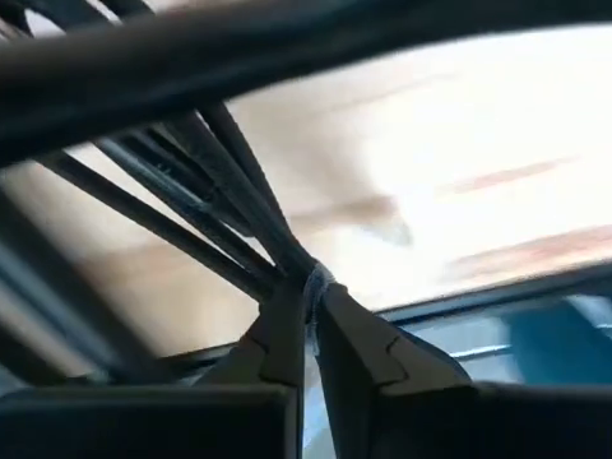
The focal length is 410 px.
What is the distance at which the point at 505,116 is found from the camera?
13.4 cm

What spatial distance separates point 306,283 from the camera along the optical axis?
108mm

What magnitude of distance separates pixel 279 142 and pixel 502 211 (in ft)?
0.29

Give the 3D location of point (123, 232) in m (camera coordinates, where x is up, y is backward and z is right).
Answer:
(-0.001, -0.160, -0.073)

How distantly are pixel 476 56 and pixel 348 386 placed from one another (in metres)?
0.10

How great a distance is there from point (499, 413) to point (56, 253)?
173 millimetres

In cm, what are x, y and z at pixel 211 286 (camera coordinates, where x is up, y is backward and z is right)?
(-2.5, -18.2, -4.3)

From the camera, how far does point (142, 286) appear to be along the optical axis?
7.05 inches

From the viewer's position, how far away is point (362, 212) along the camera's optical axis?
0.515 feet

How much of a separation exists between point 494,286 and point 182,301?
140 mm

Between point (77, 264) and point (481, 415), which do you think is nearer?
point (481, 415)

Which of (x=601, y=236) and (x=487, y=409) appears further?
(x=601, y=236)

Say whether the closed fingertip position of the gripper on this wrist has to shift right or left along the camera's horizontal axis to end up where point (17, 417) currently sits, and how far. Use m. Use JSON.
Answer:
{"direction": "left", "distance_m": 0.026}

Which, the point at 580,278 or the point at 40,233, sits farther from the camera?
the point at 580,278

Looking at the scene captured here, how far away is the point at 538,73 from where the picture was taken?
0.13 meters

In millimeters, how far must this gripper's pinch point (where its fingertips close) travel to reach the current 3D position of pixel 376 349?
41

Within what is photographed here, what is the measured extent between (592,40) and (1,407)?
0.15 metres

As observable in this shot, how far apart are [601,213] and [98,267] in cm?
20.1

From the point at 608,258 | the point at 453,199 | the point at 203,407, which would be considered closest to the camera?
the point at 203,407

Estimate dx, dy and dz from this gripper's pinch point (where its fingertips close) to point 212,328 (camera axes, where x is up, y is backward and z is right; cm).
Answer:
(-2.8, -9.0, -4.8)

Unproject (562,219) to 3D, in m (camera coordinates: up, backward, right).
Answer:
(0.004, -0.165, 0.098)

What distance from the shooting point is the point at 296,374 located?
0.06m

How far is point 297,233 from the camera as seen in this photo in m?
0.16

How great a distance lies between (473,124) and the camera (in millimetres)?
135

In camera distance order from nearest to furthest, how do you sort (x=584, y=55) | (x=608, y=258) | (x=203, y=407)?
1. (x=203, y=407)
2. (x=584, y=55)
3. (x=608, y=258)

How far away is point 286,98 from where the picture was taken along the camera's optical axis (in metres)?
0.13

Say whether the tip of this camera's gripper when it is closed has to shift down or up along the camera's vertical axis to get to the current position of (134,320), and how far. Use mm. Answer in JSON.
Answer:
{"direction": "down", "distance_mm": 24}
